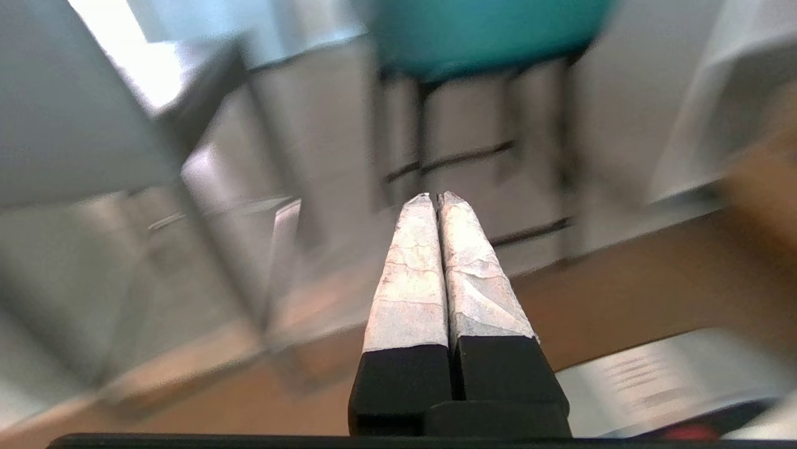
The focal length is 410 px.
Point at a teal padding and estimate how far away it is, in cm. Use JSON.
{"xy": [446, 39], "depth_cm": 54.5}
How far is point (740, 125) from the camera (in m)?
0.962
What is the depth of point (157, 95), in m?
0.564
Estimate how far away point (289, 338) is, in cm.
93.7
